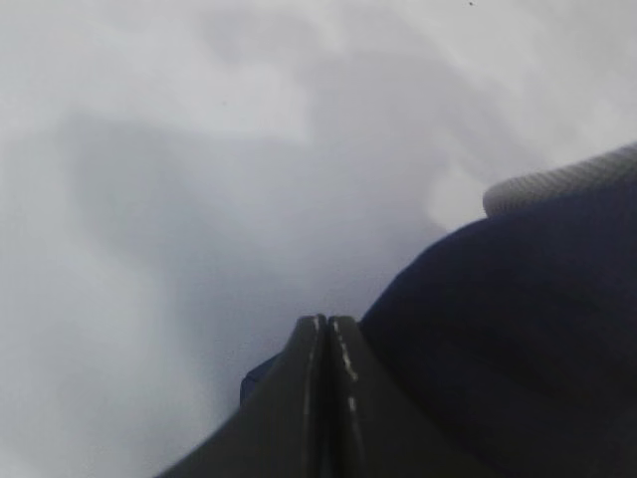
Q: Give me the depth of point (257,46). Reply in plain English.
A: Maybe 34.8 cm.
Q: Depth of point (308,77) minus depth of point (34,259)? Reply in plain English.
A: Looks like 11.9 cm.
Q: How far would I have to move to get from point (257,46) to point (223,291) in a straight line? Reply in plain English.
A: Just about 18.3 cm.
Q: How far away does point (298,171) sit from the point where this was shot? Reply in plain English.
A: It's roughly 31.4 cm from the lens.
Q: Point (301,299) — depth? Reply in plain English.
A: About 27.7 cm.
Q: How long would a straight line from point (359,292) to point (308,77) be? Reply in plain English.
A: I get 16.2 cm.
Q: Tell me the distance between the camera and point (359,292). Reply in plain English.
A: 29.3 cm.
